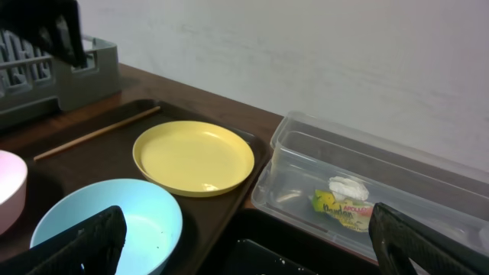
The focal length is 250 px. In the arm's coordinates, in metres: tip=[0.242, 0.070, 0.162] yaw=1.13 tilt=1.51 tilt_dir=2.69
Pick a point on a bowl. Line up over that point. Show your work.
Bowl: at (12, 164)
Spot straight below the gripper: below the picture
Error right in the picture: about -0.229 m
Error up in the picture: about 0.147 m
Picture right, in the arm's axes = (cos(yaw), sin(yaw)) = (cos(1.13), sin(1.13)) = (0.427, 0.904)
Picture up, in the arm's axes = (-sin(yaw), cos(yaw)) = (-0.904, 0.427)
Move = error right * picture right + error up * picture up = -0.229 * (0.427, 0.904) + 0.147 * (-0.904, 0.427) = (-0.231, -0.144) m
Target = tip + move = (0.242, 0.070) + (-0.231, -0.144) = (0.011, -0.074) m
Distance to move = sqrt((-0.231)^2 + (-0.144)^2) = 0.272 m
Lined up before the move (within 0.02 m)? 0.272 >= 0.02, so no
